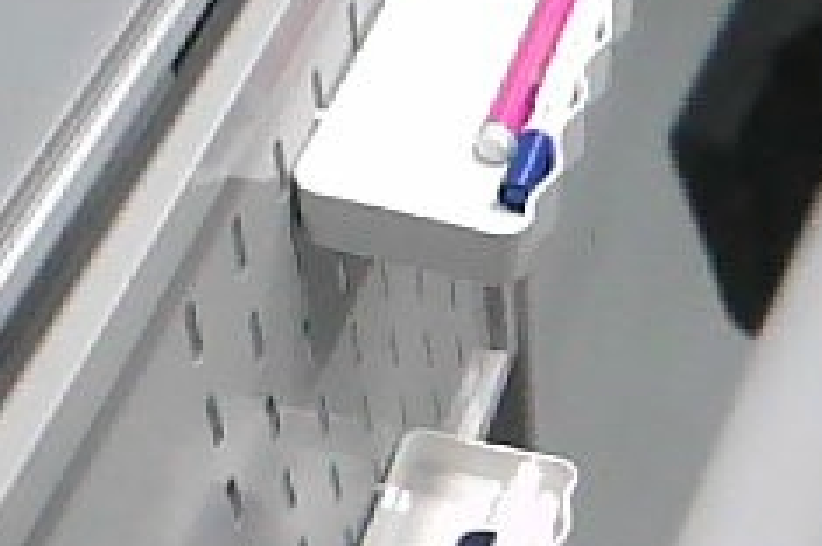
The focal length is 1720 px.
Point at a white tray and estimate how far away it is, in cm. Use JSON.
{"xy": [390, 176], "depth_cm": 61.8}
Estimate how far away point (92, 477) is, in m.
0.477
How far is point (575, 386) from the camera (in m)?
1.638
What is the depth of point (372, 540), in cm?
78.2
